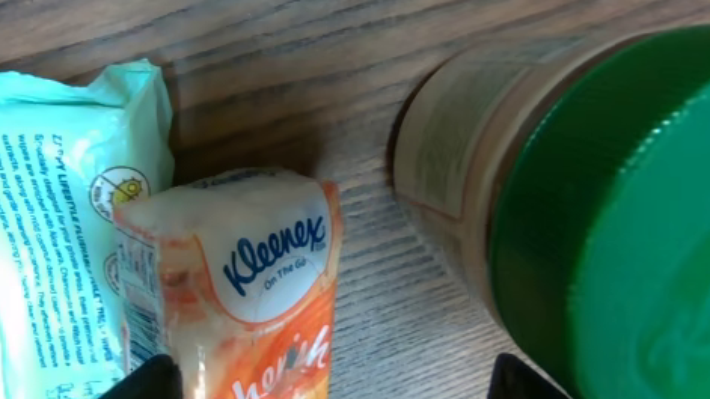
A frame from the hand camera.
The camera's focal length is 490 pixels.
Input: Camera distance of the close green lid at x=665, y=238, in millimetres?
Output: Its depth is about 65 mm.
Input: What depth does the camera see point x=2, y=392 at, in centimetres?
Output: Roughly 11.6 cm from the viewpoint.
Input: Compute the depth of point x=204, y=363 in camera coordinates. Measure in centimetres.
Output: Close to 9.4 cm.
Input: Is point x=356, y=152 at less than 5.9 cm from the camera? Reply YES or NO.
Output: NO.
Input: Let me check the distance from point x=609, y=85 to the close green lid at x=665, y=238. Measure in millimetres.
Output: My estimate is 23 mm.
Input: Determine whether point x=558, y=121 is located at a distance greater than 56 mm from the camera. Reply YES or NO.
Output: YES.
